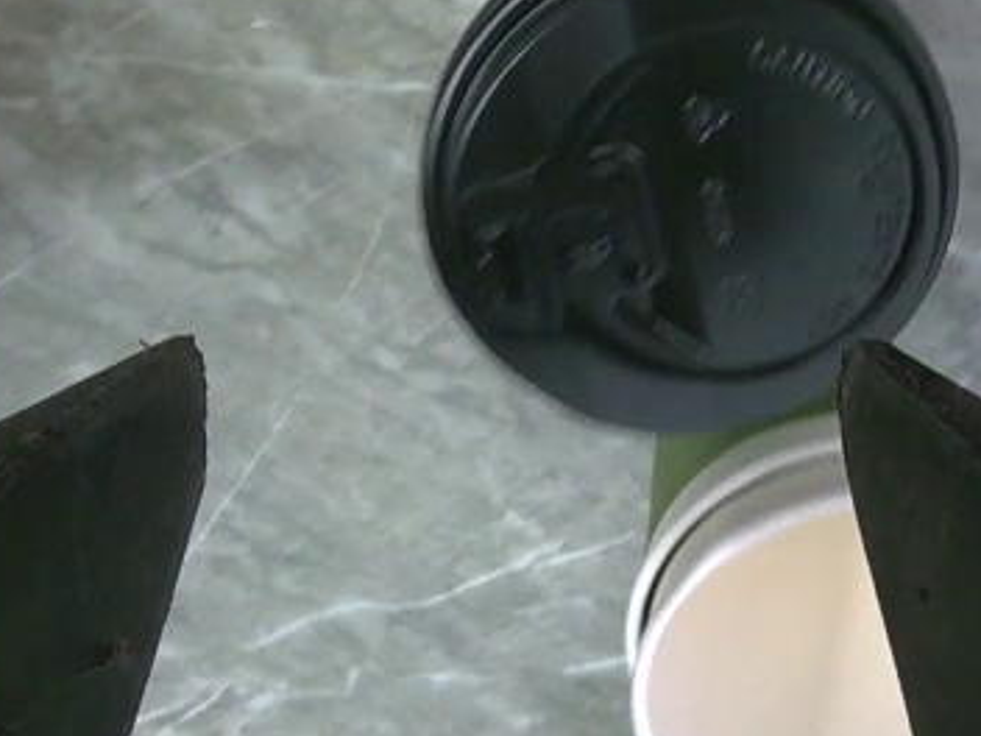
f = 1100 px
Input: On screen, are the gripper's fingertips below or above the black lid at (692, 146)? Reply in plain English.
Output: In the image, the gripper's fingertips are below the black lid at (692, 146).
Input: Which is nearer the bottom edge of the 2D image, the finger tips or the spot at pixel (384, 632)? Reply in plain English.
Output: The spot at pixel (384, 632) is nearer the bottom of the 2D image than the finger tips.
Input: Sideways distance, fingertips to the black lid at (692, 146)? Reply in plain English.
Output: To line the gripper up with the black lid at (692, 146), it needs to move 2.5 centimetres to the right.
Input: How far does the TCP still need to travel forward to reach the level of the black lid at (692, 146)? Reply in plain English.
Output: For the fingertips to be even with the black lid at (692, 146), the arm must advance 3.7 centimetres.
